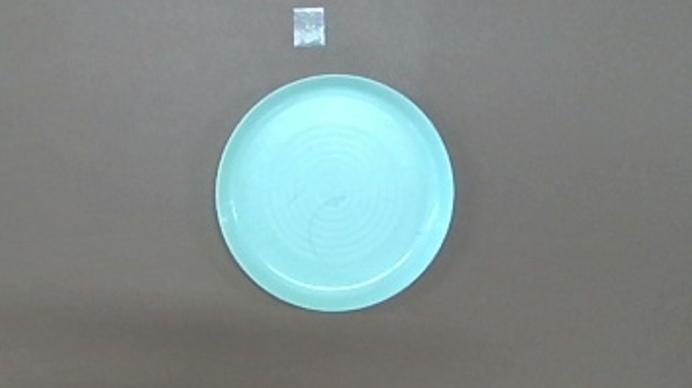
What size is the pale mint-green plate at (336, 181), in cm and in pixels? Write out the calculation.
Real size ≈ 18.6 cm
Opposite edges: (216, 193), (453, 193)
Apparent size = 453 − 216 = 237 px
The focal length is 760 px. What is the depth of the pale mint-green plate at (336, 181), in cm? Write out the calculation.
Depth = focal length × real size ÷ apparent size = 760 × 18.6 ÷ 237 = 59.6 cm
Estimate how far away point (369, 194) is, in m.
0.605
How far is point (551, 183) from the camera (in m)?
0.602
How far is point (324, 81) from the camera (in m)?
0.593
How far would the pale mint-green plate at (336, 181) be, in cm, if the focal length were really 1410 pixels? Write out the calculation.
Depth = focal length × real size ÷ apparent size = 1410 × 18.6 ÷ 237 = 110.7 cm
